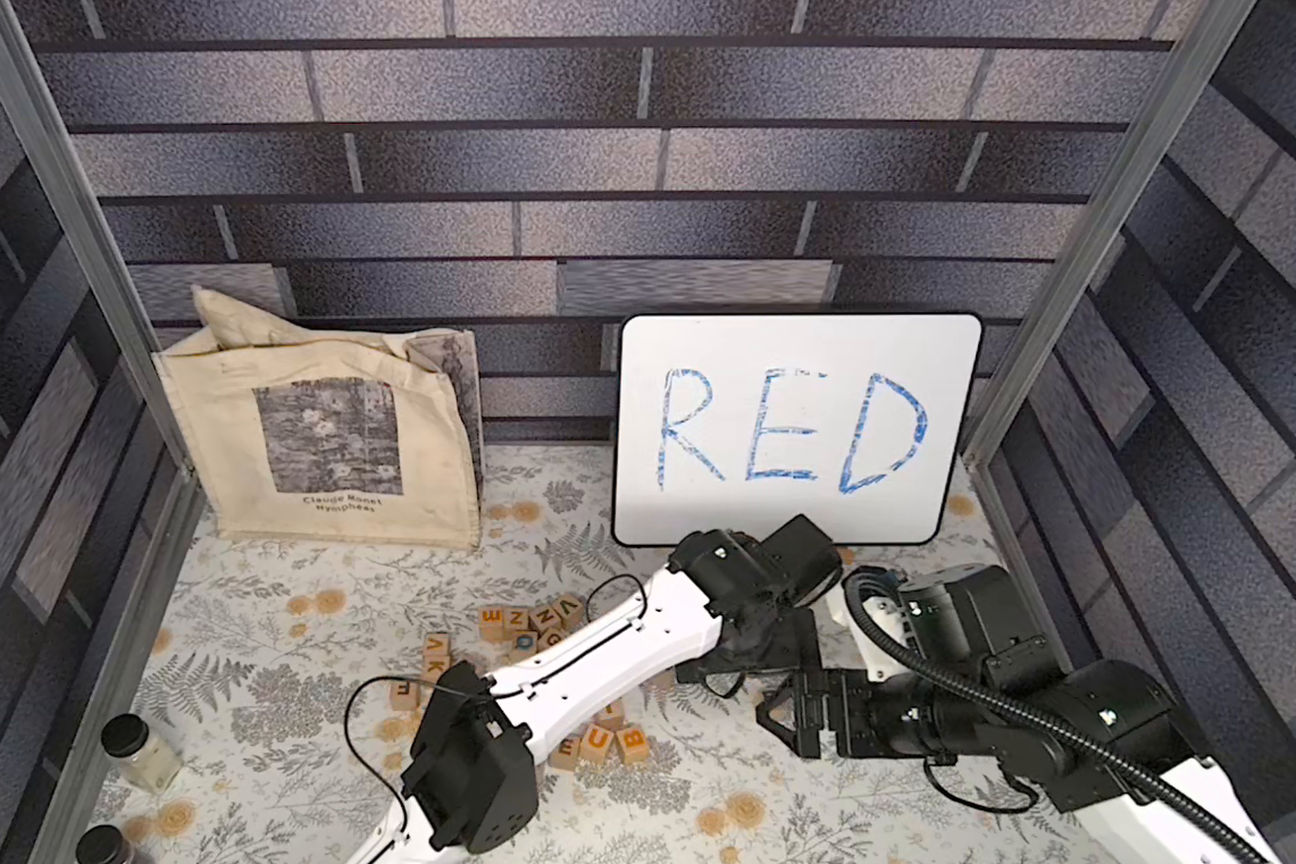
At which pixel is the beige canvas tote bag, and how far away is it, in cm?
(287, 428), 100.8 cm
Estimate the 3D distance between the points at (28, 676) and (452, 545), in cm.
50.8
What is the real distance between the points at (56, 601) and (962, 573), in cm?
92.8
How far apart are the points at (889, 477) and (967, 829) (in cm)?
40.7
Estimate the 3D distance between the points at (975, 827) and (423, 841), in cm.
61.7
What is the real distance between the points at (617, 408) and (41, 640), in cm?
70.6
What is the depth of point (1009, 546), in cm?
118.5
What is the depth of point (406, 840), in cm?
61.9
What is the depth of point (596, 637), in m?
0.608
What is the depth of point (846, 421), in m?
0.981
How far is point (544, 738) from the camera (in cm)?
56.9
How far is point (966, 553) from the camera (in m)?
1.116
